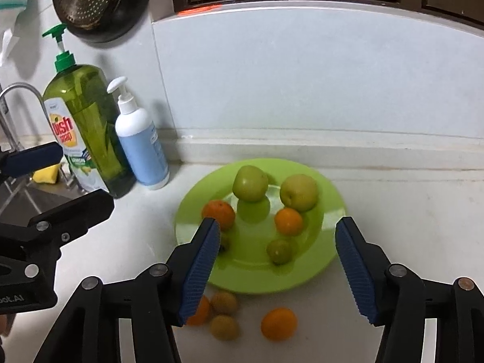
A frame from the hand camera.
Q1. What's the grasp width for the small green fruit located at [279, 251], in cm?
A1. About 2.7 cm across.

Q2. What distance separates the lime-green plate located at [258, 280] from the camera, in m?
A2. Maybe 0.238 m.

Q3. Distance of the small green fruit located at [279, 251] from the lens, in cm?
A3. The depth is 25.5 cm.

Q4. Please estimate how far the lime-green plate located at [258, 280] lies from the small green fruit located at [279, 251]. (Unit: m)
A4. I'd say 0.040 m.

